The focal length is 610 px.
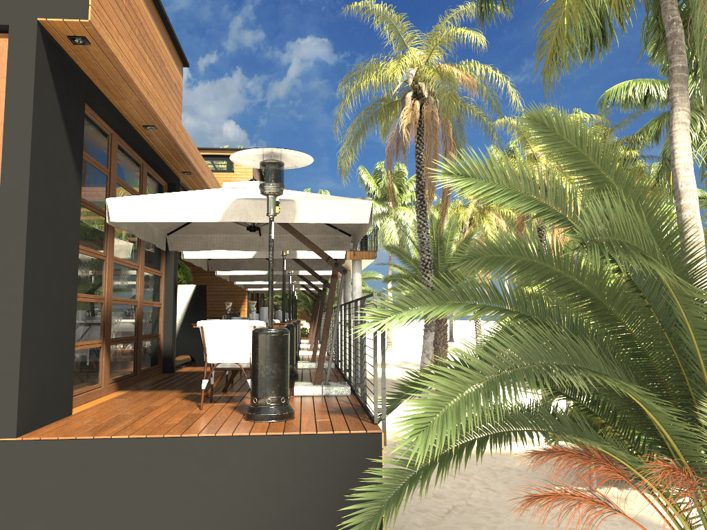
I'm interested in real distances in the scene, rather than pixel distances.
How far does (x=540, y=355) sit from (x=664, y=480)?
1295mm

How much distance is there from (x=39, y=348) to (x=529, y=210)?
3645mm

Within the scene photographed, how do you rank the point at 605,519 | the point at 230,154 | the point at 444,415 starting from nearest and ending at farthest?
the point at 444,415, the point at 605,519, the point at 230,154

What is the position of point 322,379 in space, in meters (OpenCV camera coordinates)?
(-0.40, 1.64, 7.95)

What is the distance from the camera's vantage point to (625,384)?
3338 millimetres

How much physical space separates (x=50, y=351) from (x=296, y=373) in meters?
3.89

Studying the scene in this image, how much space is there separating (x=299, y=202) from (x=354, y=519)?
2852 millimetres

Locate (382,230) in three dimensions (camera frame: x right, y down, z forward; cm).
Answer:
(250, -191, 5206)

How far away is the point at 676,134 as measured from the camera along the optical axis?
1093 cm

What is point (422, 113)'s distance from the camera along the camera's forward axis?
2053cm

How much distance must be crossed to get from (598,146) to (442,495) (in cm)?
642

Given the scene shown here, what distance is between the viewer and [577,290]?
16.5 feet

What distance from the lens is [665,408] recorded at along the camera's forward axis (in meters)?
3.56

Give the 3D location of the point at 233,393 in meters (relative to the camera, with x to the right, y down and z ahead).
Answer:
(-1.28, 1.50, 6.54)

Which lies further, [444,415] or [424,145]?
[424,145]

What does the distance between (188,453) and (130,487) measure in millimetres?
445

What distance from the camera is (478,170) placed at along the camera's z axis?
4.08 m

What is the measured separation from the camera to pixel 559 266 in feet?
17.1

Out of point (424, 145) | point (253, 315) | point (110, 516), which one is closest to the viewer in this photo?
point (110, 516)

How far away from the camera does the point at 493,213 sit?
94.7 feet

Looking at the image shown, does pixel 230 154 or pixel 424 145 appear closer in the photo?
pixel 424 145

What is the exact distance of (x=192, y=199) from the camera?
5.51 meters

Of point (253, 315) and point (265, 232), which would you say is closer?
point (253, 315)
